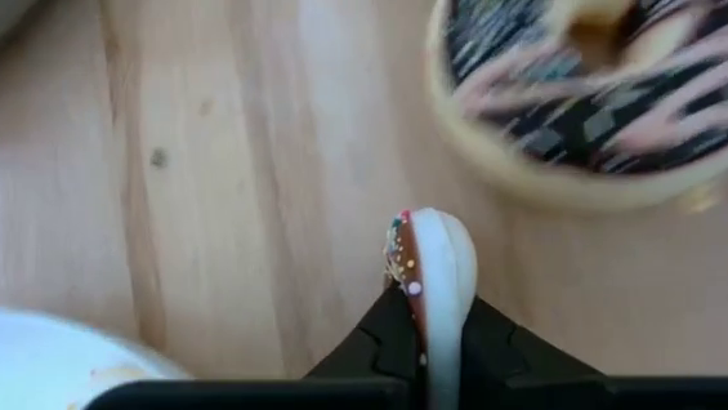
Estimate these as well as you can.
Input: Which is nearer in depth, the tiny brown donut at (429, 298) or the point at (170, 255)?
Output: The tiny brown donut at (429, 298)
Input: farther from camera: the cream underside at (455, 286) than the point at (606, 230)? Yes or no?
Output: No
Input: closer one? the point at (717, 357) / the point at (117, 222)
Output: The point at (717, 357)
